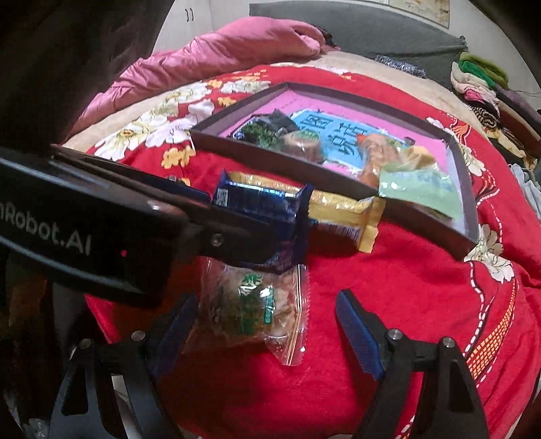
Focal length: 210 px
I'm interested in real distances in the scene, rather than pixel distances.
Input: How far is it from the spot at (185, 283) over to the spot at (408, 159)?
Output: 20.3 centimeters.
Input: How far is it from the spot at (264, 82) over to the spot at (341, 79)?
Output: 23.2 centimeters.
Input: How far is it from the spot at (119, 349) over to the spot at (221, 374)?
Output: 6.5 centimeters.
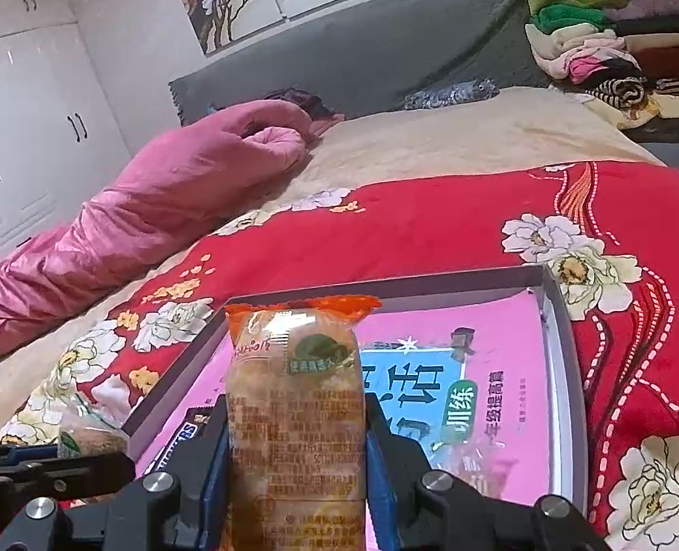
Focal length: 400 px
Input: How far is it from the spot at (137, 244) over to the spot at (166, 106)?
Output: 218.3 centimeters.
Input: How far is it from the spot at (523, 325) over to the spot at (235, 159)?
Output: 75.5 centimeters.
Input: How far is it from the spot at (404, 130) over to the spot at (536, 521)?
Output: 126.1 centimeters.
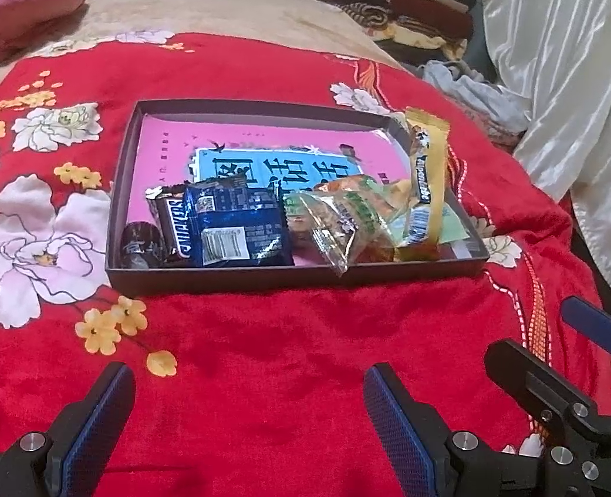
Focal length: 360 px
Input: How far is it from the spot at (1, 358) over to the spot at (410, 380)?
Output: 26.6 centimeters.
Input: How far is it from the spot at (250, 427) over to the spot at (87, 464)?
Output: 13.0 centimeters.
Input: How far is it from the spot at (396, 64) over to the spot at (90, 258)?
Output: 82.6 centimeters.
